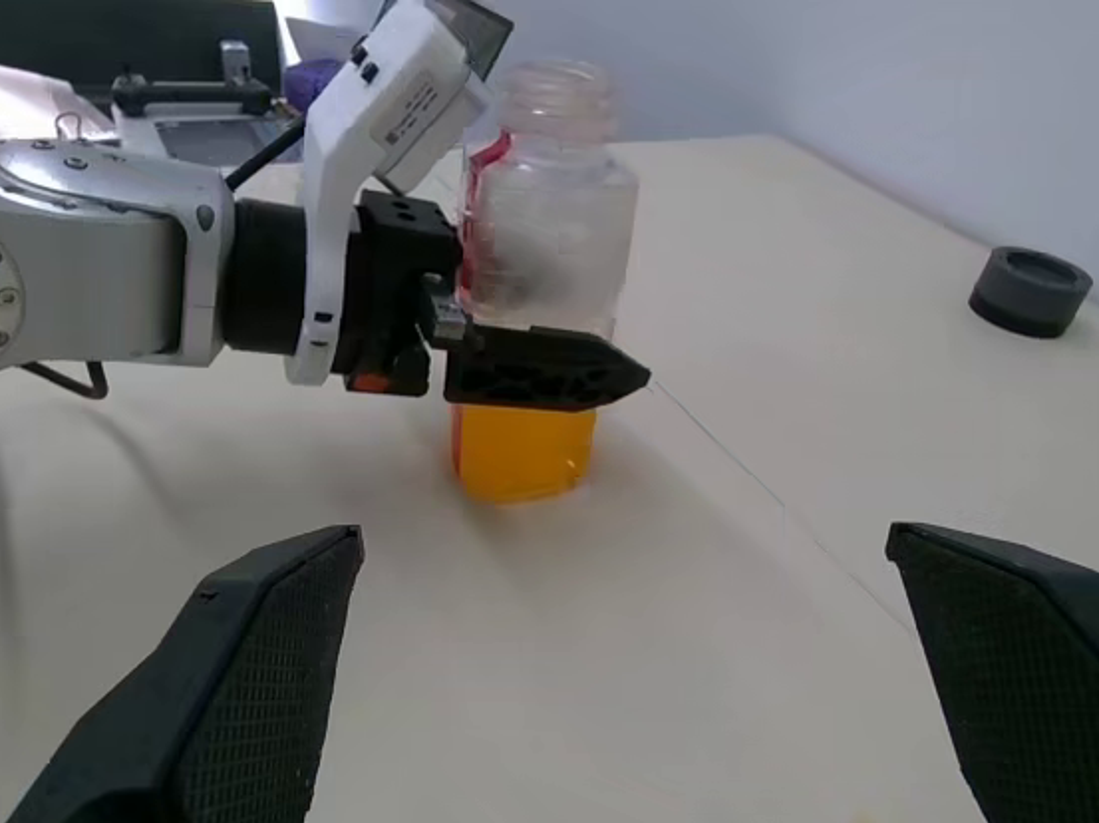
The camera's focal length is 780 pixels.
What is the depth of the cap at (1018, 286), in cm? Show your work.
Physical size ≈ 6.0 cm
Edges: (983, 269), (1074, 314)
Size in pixels = √((1074 − 983)² + (314 − 269)²) = 102 px
Distance = focal length × physical size ÷ size in pixels = 780 × 6.0 ÷ 102 = 45.9 cm
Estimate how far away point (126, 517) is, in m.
0.29
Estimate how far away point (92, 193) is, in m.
0.21
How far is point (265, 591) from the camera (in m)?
0.07
